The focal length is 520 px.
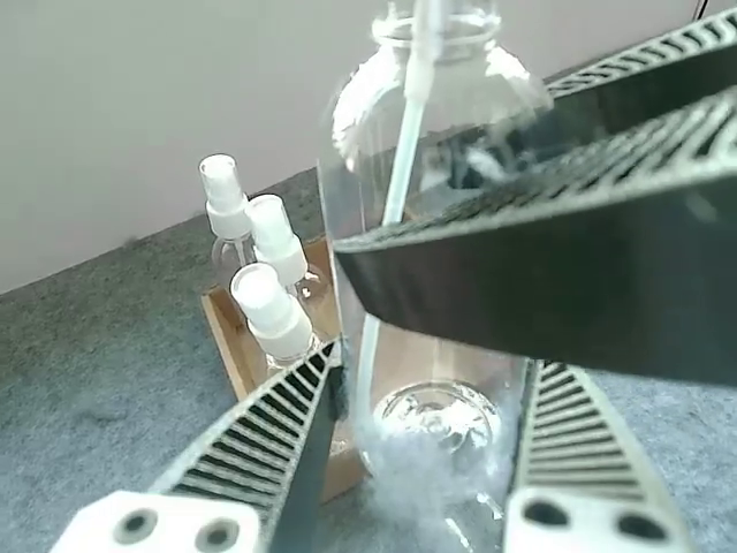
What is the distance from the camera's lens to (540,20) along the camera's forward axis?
0.53 metres

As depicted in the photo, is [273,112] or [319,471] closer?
[319,471]

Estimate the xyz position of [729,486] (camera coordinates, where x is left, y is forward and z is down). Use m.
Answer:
(-0.185, 0.264, 0.108)

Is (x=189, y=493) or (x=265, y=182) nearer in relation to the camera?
(x=189, y=493)

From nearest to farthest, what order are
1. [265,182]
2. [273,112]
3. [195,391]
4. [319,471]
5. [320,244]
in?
[319,471] → [195,391] → [320,244] → [273,112] → [265,182]

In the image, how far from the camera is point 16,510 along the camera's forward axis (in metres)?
0.29

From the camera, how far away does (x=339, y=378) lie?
12.6 centimetres

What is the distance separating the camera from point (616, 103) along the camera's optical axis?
0.08 m

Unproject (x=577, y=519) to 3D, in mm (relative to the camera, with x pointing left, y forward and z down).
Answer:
(-29, 72, 34)

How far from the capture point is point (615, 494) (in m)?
0.08

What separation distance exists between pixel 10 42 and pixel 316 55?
0.744 ft

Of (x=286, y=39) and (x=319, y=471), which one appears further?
(x=286, y=39)

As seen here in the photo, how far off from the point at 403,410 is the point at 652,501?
2.30 inches

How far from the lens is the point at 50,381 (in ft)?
1.19

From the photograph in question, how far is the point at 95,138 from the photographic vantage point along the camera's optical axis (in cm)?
42.4

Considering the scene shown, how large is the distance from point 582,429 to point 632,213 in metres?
0.06

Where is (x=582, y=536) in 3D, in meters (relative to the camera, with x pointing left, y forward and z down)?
(-0.029, 0.070, 0.035)

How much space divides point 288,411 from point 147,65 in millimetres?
386

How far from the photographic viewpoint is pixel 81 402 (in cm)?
34.6

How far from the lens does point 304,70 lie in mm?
460

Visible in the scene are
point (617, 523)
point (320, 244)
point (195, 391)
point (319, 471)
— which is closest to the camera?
point (617, 523)

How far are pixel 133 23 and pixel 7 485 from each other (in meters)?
0.32

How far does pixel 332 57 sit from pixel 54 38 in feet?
0.70
